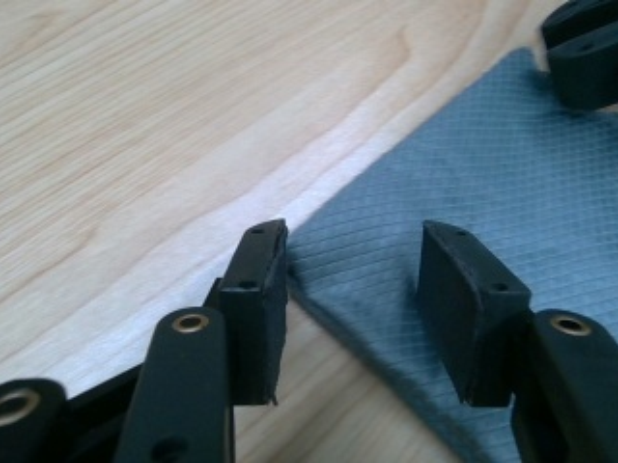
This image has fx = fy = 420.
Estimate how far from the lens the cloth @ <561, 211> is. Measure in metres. 0.12 m, roughly.
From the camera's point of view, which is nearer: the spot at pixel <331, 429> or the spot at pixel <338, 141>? That would be the spot at pixel <331, 429>.
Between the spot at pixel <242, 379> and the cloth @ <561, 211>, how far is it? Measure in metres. I get 0.10 m.
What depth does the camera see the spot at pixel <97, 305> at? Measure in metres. I'd estimate 0.11 m.
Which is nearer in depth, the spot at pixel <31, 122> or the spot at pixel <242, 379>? The spot at pixel <242, 379>, by the look of it.
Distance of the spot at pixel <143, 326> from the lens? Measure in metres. Somewhere near 0.11 m.
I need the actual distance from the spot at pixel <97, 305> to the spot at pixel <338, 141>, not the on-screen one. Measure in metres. About 0.09 m apart.
